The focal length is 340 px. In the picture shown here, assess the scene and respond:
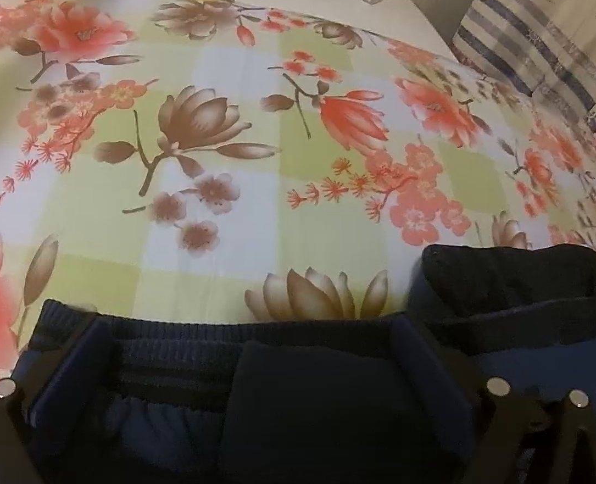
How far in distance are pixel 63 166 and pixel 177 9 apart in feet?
0.595

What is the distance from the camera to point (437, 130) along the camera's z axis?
0.734ft

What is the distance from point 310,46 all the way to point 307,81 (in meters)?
0.049

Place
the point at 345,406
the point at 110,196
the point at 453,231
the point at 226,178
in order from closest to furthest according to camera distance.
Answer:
the point at 345,406, the point at 110,196, the point at 226,178, the point at 453,231

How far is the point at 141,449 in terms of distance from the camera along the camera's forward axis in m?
0.089

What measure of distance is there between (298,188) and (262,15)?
18.6 cm

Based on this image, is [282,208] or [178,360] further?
[282,208]

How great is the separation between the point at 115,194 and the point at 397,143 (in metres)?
0.166

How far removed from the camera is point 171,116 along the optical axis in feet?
0.547

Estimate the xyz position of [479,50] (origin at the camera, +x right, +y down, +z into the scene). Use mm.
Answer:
(461, -445, 641)

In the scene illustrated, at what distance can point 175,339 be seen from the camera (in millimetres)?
112

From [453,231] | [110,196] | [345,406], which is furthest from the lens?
[453,231]

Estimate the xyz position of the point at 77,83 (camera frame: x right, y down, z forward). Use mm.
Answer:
(-135, -99, 161)

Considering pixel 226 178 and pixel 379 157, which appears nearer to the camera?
pixel 226 178

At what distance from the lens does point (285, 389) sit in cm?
10.2

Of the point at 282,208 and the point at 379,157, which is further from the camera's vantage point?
the point at 379,157

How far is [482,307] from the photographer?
0.139 m

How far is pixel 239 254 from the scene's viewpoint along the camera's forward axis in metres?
0.143

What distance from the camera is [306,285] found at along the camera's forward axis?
14.5 centimetres

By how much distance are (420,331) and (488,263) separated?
0.079m

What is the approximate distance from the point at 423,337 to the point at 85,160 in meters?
0.166

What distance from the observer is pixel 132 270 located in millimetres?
127

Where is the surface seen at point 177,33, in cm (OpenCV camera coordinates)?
(-8.5, -15.5, 20.5)
